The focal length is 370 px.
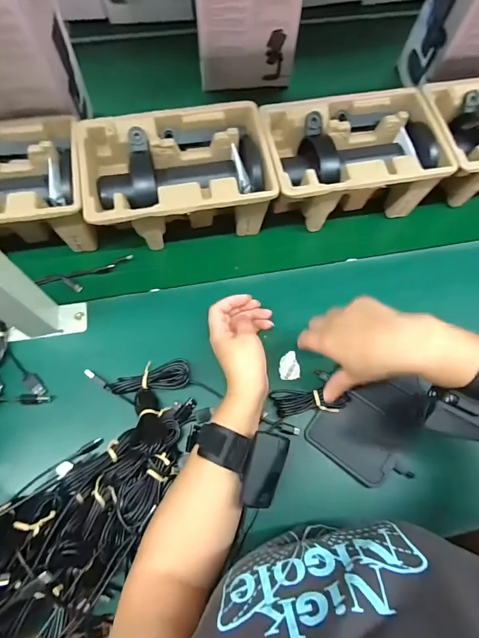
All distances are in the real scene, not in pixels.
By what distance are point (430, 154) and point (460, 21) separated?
20.7cm

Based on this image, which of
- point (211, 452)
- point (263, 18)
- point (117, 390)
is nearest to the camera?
point (211, 452)

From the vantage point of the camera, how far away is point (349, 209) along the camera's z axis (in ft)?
1.822

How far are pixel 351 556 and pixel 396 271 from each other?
638mm

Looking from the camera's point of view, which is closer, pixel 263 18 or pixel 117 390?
pixel 117 390

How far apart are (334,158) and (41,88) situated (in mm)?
363

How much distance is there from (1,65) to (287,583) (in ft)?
1.903

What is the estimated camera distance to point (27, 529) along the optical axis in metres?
0.330

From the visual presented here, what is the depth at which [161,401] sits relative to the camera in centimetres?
44.7

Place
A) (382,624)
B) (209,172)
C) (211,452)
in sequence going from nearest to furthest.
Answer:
1. (382,624)
2. (211,452)
3. (209,172)

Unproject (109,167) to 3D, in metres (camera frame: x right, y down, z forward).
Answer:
(-0.172, -0.199, 0.486)

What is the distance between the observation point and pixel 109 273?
524 millimetres

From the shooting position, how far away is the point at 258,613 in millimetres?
252

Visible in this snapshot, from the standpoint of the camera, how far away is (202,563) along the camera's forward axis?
332 mm

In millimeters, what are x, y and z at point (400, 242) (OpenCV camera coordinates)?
(264, -126, 606)

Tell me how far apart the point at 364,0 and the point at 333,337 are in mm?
732

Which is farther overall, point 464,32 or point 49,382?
point 464,32

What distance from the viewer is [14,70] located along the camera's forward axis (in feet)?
1.378

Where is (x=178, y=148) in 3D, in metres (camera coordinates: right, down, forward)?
(-0.077, -0.217, 0.470)

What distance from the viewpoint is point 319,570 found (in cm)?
27.4

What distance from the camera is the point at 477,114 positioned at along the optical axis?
0.522 m

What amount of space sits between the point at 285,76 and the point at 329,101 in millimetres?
179

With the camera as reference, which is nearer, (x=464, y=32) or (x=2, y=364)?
(x=2, y=364)
